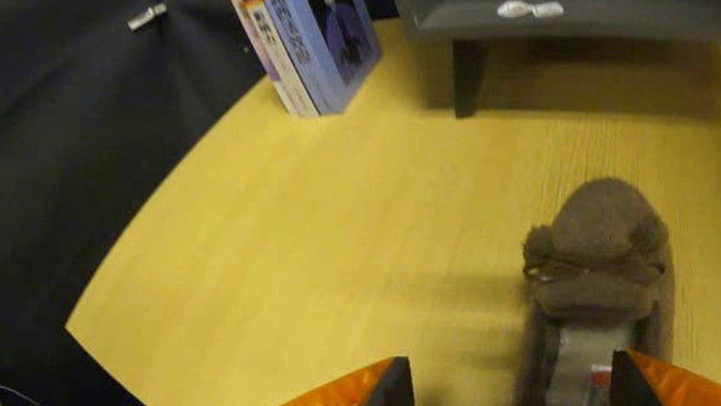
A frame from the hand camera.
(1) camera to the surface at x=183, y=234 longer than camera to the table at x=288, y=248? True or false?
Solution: true
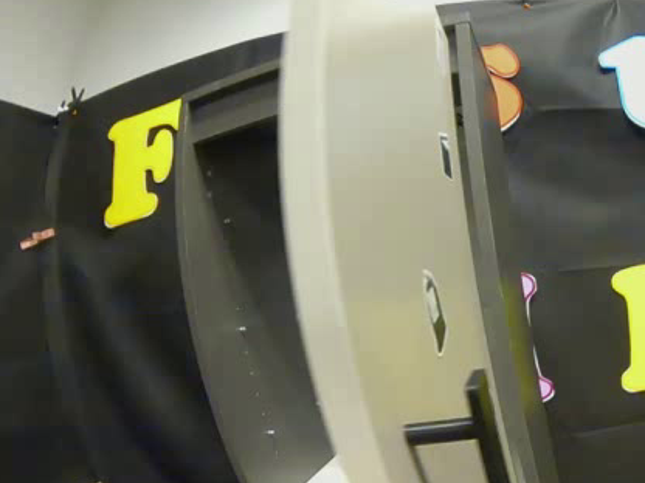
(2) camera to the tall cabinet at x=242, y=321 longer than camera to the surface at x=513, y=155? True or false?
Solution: false
